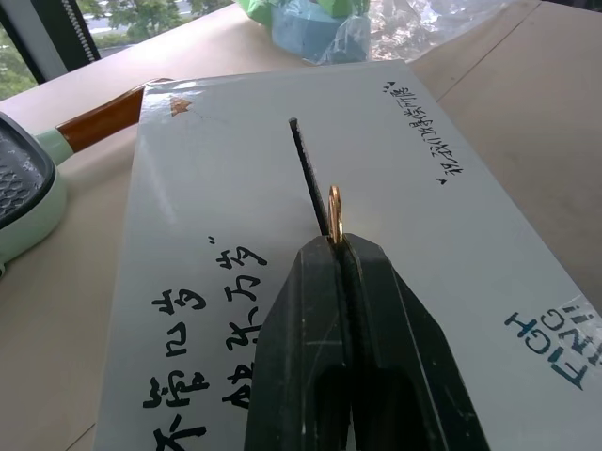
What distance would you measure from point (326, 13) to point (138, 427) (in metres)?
0.469

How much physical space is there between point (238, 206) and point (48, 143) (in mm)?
262

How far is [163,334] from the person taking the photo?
0.093m

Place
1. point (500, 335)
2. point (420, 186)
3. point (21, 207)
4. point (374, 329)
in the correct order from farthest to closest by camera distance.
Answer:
point (21, 207) → point (420, 186) → point (500, 335) → point (374, 329)

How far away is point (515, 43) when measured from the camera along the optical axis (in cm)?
49.4

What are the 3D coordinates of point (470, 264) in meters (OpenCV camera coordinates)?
(0.050, 0.011, 0.110)

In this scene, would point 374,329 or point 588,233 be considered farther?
point 588,233

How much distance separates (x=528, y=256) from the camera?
0.368ft

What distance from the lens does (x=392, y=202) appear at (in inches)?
4.88

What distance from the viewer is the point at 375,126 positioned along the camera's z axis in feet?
0.485

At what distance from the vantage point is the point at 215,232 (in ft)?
0.356

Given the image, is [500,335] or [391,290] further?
[500,335]

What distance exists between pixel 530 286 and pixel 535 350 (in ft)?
0.059

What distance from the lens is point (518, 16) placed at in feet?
1.800

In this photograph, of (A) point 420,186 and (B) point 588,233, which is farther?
(B) point 588,233

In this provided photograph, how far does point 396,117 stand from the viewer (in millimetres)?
152

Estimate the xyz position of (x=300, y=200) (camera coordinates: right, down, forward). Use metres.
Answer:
(-0.001, -0.009, 0.121)

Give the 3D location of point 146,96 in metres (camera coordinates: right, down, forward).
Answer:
(-0.069, -0.058, 0.161)

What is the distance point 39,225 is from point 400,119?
0.836ft

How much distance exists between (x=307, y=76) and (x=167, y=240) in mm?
104

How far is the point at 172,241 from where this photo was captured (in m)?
0.108

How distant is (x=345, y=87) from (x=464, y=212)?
7.9 cm

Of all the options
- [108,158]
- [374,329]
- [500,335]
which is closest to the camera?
[374,329]
